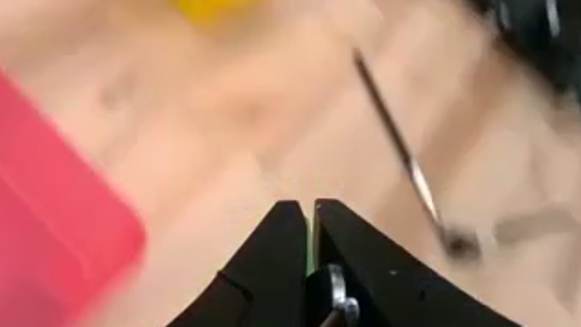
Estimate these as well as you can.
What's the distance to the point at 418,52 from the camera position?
522mm
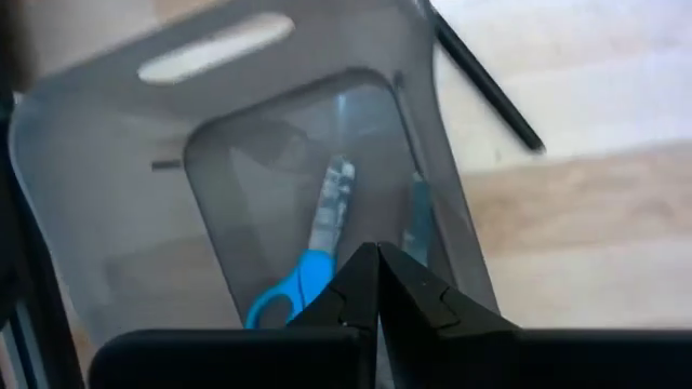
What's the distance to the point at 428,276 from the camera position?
80mm
